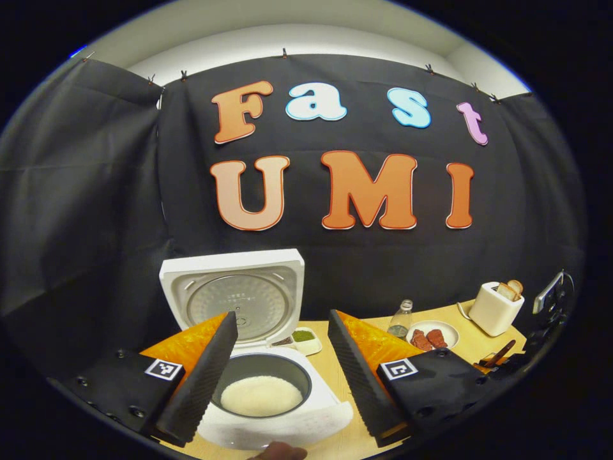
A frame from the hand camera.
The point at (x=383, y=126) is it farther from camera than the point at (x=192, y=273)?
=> Yes.
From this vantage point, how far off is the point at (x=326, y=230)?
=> ~0.729 m.
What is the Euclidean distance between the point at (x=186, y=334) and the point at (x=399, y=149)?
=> ~0.808 m.
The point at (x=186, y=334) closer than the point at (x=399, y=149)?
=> Yes.
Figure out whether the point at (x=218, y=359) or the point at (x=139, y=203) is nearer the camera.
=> The point at (x=218, y=359).
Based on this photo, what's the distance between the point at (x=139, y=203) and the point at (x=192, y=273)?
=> ~0.698 m.
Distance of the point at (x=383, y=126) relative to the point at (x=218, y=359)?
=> ~0.841 m.
